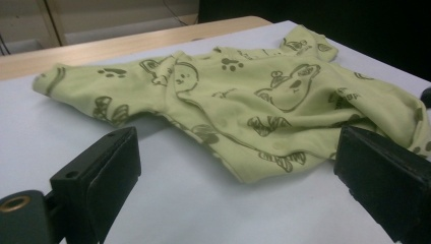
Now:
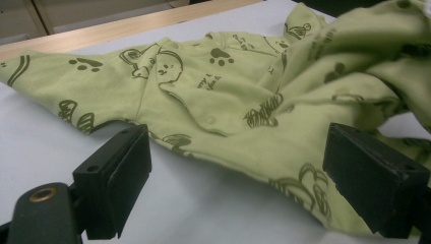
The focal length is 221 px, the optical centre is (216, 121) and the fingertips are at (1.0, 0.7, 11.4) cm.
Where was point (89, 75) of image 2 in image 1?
[117, 80]
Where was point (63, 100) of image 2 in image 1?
[99, 96]
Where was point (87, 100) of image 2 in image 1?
[119, 96]
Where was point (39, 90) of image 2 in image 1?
[76, 92]
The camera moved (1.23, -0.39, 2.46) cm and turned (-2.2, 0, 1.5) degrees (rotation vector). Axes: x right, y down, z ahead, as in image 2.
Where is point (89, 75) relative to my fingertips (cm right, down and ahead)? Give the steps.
Same point in image 1: (117, 80)
Lens distortion: small
With the camera's turn undone = (117, 80) rotated by (2.2, 0, -1.5) degrees = (115, 74)
Shift in x = 115 - 89 = 26 px
Pixels from centre = 115 - 216 = -101 px
Depth = (focal length × move right - pixels from centre × move ahead) / shift = (221 × 1.23 - (-101) × 2.46) / 26 = (271.83 - (-248.46)) / 26 = 520.29 / 26 = 20.0 cm
Right of the camera = (x - centre x) × depth / focal length = (89 - 216) × 20.0 / 221 = -11.5 cm
Down from the camera = (y - centre y) × depth / focal length = (75 - 121) × 20.0 / 221 = -4.2 cm
Offset = (right, down, depth) - fingertips = (-11.5, -4.2, 20.0) - (1.0, 0.7, 11.4) = (-12.5, -4.9, 8.6) cm
Would the fingertips close on that exact spot? no
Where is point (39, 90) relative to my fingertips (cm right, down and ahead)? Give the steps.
Same point in image 1: (76, 92)
Lens distortion: small
With the camera's turn undone = (76, 92) rotated by (2.2, 0, -1.5) degrees = (74, 87)
Shift in x = 74 - 39 = 35 px
Pixels from centre = 74 - 216 = -142 px
Depth = (focal length × move right - pixels from centre × move ahead) / shift = (221 × 1.23 - (-142) × 2.46) / 35 = (271.83 - (-349.32)) / 35 = 621.15 / 35 = 17.7 cm
Right of the camera = (x - centre x) × depth / focal length = (39 - 216) × 17.7 / 221 = -14.2 cm
Down from the camera = (y - centre y) × depth / focal length = (90 - 121) × 17.7 / 221 = -2.5 cm
Offset = (right, down, depth) - fingertips = (-14.2, -2.5, 17.7) - (1.0, 0.7, 11.4) = (-15.2, -3.2, 6.3) cm
Would the fingertips close on that exact spot? no
